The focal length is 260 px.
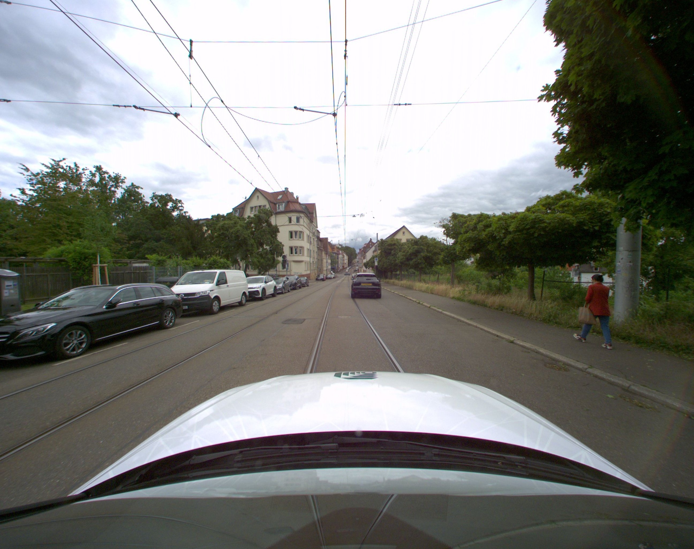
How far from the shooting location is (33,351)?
476cm

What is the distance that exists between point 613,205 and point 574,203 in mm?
3708

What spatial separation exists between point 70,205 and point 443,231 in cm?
3176

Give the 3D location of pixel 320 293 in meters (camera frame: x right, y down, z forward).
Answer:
(-2.56, 1.63, 21.40)

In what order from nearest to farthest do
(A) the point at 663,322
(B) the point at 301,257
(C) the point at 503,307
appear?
(A) the point at 663,322
(C) the point at 503,307
(B) the point at 301,257

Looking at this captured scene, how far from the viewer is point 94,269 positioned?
14.6m

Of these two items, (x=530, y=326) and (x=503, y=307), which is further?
(x=503, y=307)

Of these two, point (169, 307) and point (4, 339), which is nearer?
point (4, 339)

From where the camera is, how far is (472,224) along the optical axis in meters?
11.3

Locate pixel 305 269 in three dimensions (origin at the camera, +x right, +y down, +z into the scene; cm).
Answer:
(-1051, -87, 5882)

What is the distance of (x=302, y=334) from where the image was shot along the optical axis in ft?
22.4

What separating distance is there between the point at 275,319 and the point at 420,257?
17794 millimetres

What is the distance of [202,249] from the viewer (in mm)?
35801

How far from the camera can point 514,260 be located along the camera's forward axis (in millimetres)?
9796

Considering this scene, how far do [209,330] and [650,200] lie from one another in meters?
9.36

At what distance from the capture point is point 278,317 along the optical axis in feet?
31.2

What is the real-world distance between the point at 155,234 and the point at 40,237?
24.0 m

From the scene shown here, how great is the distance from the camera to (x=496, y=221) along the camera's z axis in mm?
8890

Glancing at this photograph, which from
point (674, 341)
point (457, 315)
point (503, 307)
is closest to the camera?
point (674, 341)

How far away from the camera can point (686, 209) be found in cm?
342

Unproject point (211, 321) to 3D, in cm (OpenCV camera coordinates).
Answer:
(-485, 163, 897)

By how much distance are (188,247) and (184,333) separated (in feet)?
111
